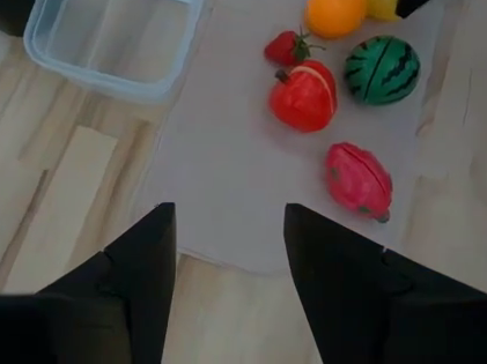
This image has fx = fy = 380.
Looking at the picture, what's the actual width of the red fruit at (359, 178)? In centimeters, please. 5.7 centimeters.
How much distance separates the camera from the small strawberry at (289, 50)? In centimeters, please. 34.9 centimeters.
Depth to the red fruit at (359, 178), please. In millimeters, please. 313 millimeters.
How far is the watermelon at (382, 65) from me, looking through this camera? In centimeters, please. 31.5 centimeters.
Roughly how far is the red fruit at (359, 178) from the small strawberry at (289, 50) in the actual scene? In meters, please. 0.133 meters.
